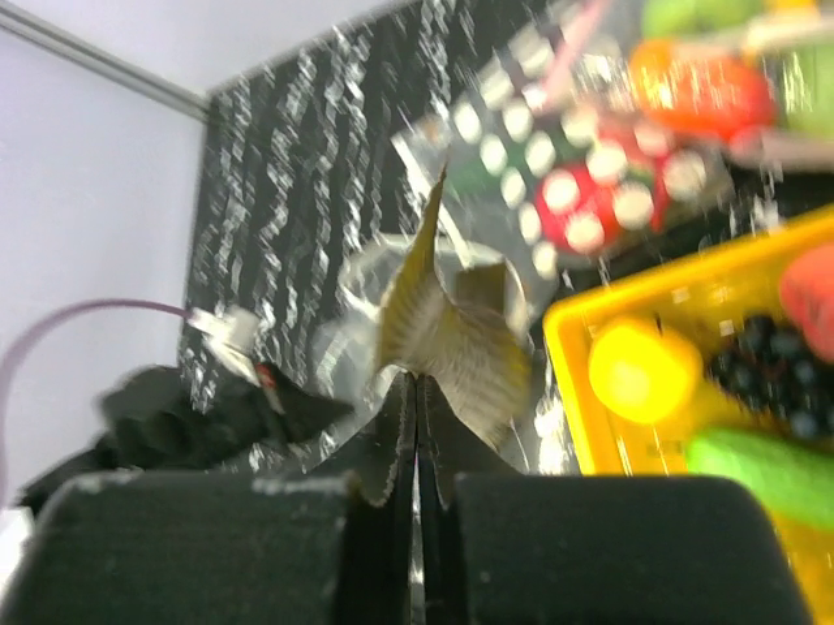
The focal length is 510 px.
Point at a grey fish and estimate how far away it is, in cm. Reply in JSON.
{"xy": [456, 339], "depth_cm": 15.2}
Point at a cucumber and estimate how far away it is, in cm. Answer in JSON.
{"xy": [789, 475], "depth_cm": 32.5}
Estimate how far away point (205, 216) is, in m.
0.88
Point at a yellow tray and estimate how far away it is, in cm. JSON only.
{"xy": [701, 293], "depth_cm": 39.6}
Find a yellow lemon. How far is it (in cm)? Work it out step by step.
Pixel: (644, 367)
Edge pixels: (593, 343), (691, 397)
Size in pixels = √((691 - 593)² + (397 - 343)²) = 112 px
Real size ≈ 7.7 cm
Distance = focal length · real size / size in pixels = 510 · 7.7 / 112 = 35.1 cm
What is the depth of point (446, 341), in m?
0.15
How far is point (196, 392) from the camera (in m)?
0.83
